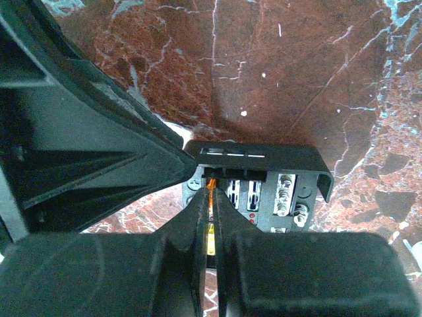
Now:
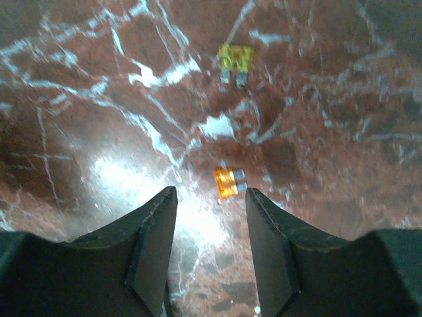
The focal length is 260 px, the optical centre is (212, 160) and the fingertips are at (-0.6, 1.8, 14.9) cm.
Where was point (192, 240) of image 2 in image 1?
[367, 134]
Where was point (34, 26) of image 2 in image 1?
out of view
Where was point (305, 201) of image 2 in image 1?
out of view
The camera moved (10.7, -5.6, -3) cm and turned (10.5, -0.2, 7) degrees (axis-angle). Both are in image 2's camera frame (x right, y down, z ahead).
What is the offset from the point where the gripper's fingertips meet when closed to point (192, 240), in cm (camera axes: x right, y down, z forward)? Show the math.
Match in image 1: (367, 134)
Lens distortion: small
With the camera's turn undone = (367, 134) rotated by (-10.5, 0.2, -7) degrees = (366, 163)
Shift in x = 366 - 192 = 174 px
Pixels from centre = 366 - 212 = 154 px
Depth = (focal length * move right - pixels from centre * move ahead) / shift = (260 * 10.7 - 154 * (-3)) / 174 = (2782 - (-462)) / 174 = 3244 / 174 = 18.6 cm
Right of the camera = (x - centre x) * depth / focal length = (192 - 212) * 18.6 / 260 = -1.4 cm
Down from the camera = (y - centre y) * depth / focal length = (240 - 160) * 18.6 / 260 = 5.7 cm
From the fingertips = (right, down, depth) - fingertips = (-1.4, 5.7, 18.6) - (-0.6, 1.8, 14.9) = (-0.8, 3.9, 3.7) cm
Between the fingers? no
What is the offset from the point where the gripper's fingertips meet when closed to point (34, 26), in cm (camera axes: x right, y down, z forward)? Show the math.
Match in image 1: out of view, so can't triangulate
Depth by eye ≈ 14.7 cm
Right of the camera ≈ -10.2 cm
Down from the camera ≈ -7.7 cm
From the fingertips = (right, down, depth) - fingertips = (-10.2, -7.7, 14.7) - (-0.6, 1.8, 14.9) = (-9.6, -9.5, -0.2) cm
Between the fingers? no
